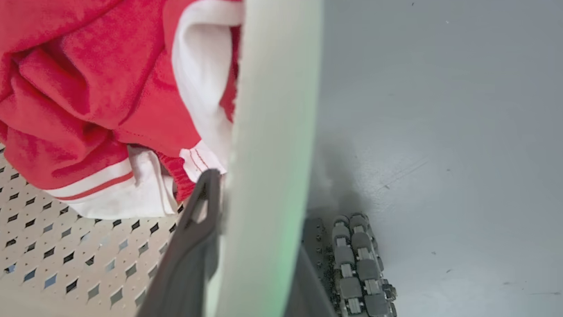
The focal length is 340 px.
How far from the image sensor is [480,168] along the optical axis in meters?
0.413

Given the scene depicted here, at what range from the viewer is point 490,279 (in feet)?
1.576

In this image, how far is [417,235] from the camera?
45.6cm

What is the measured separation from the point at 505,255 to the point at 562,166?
0.127 metres

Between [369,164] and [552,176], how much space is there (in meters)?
0.195

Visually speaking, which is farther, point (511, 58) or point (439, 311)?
point (439, 311)

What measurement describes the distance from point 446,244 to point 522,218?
0.286 feet

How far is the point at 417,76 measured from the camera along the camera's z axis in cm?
37.7

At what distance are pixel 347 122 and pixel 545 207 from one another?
0.248 meters

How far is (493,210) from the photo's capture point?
43.5 cm

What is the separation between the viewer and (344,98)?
0.391m

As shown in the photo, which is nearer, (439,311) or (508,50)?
(508,50)

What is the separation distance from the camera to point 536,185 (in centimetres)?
41.9

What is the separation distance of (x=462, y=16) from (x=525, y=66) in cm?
8.4

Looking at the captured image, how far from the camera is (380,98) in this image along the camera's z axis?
38.7 cm

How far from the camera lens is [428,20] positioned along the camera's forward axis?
13.94 inches

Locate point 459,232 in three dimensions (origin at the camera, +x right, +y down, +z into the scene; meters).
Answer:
(0.215, 0.091, 0.451)

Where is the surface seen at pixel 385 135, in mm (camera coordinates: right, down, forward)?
(114, -26, 403)

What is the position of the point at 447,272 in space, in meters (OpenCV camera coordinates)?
(0.216, 0.150, 0.481)

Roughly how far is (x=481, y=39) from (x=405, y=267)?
29.0 cm
